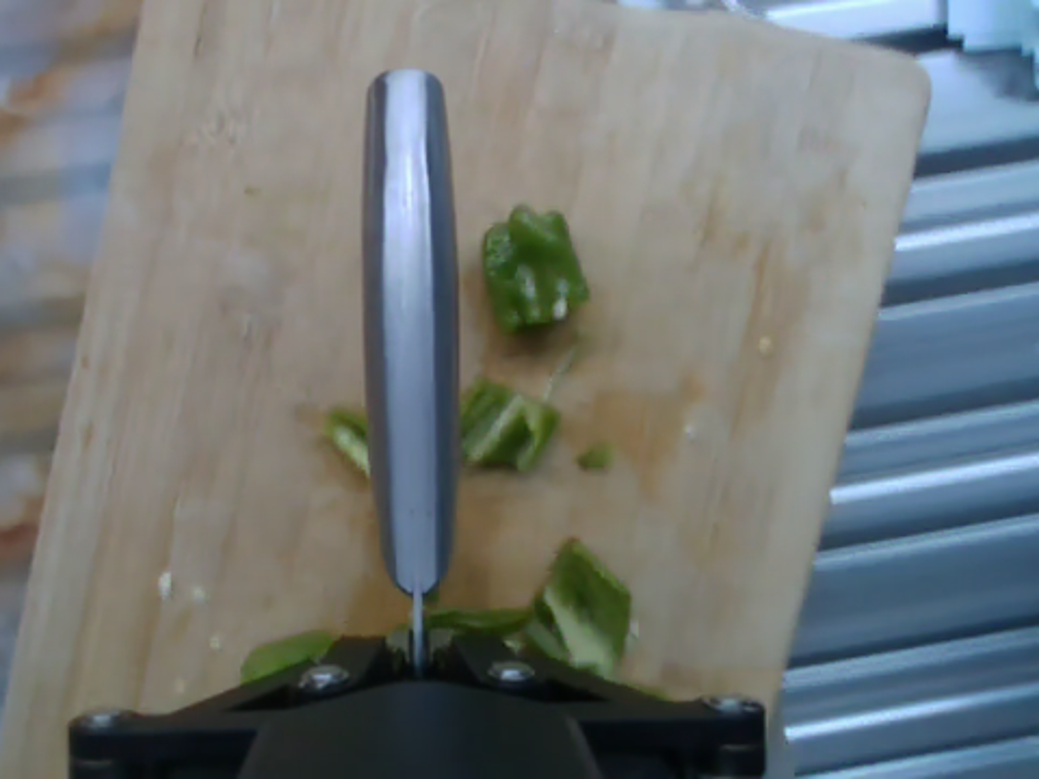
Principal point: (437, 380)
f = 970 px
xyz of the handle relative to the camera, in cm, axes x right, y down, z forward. (-0.4, -3.0, 15.3)
